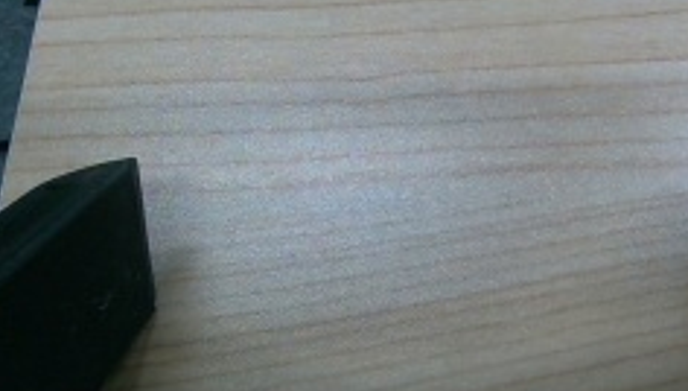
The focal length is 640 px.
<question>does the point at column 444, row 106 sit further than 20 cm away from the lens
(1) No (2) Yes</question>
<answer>(1) No</answer>
